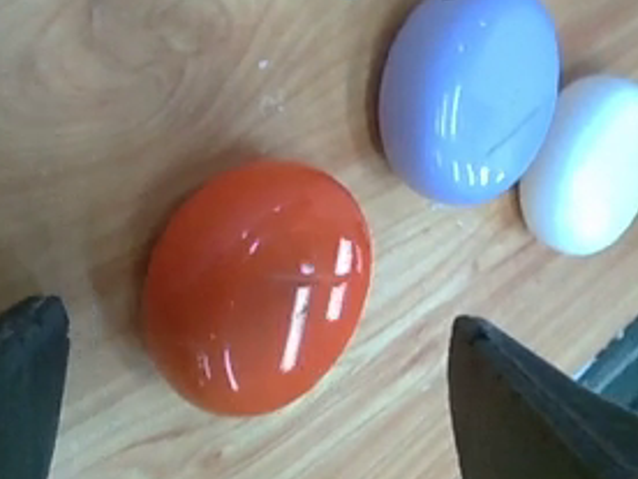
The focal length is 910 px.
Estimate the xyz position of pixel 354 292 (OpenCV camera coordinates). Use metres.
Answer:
(0.006, 0.010, 0.173)

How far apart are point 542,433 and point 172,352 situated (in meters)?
0.075

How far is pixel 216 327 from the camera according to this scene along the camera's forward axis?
6.02 inches

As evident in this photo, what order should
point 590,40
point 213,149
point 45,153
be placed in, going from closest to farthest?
point 45,153, point 213,149, point 590,40

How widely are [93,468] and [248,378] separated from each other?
0.120ft

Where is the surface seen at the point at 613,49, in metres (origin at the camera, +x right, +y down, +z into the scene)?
(0.085, -0.055, 0.266)

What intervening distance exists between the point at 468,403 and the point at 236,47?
75mm

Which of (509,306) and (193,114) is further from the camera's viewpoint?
(509,306)

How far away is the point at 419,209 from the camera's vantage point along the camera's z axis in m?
0.220

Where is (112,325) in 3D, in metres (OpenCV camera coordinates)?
(-0.038, 0.015, 0.161)

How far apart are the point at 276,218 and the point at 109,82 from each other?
0.036m

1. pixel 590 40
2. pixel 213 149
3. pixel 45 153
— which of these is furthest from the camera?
pixel 590 40

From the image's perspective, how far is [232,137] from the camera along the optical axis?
0.553 feet

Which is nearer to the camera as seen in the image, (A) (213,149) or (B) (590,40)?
(A) (213,149)

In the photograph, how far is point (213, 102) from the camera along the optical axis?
0.534 feet

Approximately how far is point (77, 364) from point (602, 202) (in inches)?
5.80

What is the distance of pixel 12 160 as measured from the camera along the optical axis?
0.137 meters

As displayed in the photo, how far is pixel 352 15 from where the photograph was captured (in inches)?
7.15

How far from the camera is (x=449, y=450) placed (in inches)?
10.61

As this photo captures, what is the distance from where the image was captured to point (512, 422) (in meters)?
0.112

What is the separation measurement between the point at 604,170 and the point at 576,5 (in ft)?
0.146

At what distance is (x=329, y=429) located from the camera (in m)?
0.222

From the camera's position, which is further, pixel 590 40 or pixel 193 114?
pixel 590 40
